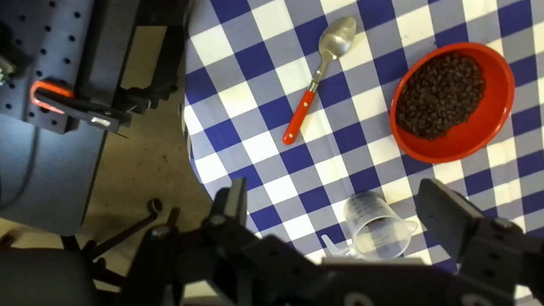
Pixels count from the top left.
[request] Range to pixel (x=381, y=36), in mm? Answer in JSON.
[reply] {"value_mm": 431}
[request] Answer this for the image: the bowl at (x=493, y=108) closer to the camera than pixel (x=524, y=252)? Answer in JSON.
[reply] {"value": false}
[request] What is the depth value of pixel (x=172, y=154), in mm? Answer in JSON.
[reply] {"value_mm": 1279}
[request] Looking at this photo, is pixel (x=443, y=200) farther from the camera than pixel (x=299, y=165)? Answer in JSON.
[reply] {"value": false}
[request] Report the point-to-point distance between the bowl at (x=493, y=108) and pixel (x=299, y=165). Use mm. Answer in JSON.
[reply] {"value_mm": 282}
[request] How far does pixel (x=245, y=287) lie from the point of view of this shot, in mm? Answer in JSON.
[reply] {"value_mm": 98}
